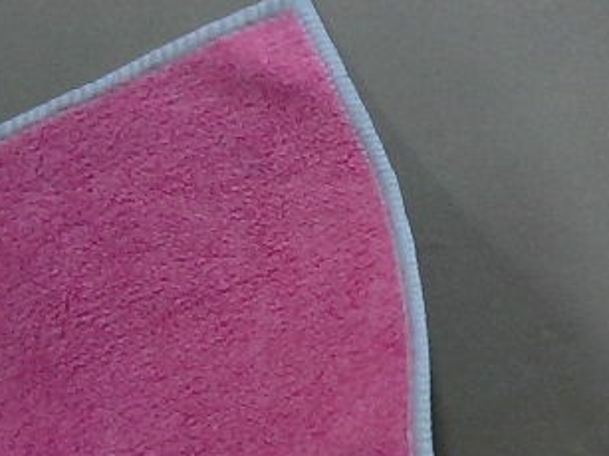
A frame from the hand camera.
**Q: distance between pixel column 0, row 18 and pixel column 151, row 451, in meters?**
0.146 m

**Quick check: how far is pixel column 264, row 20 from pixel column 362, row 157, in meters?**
0.053 m

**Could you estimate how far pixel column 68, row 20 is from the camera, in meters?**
0.304 m

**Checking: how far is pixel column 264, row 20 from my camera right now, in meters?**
0.288 m

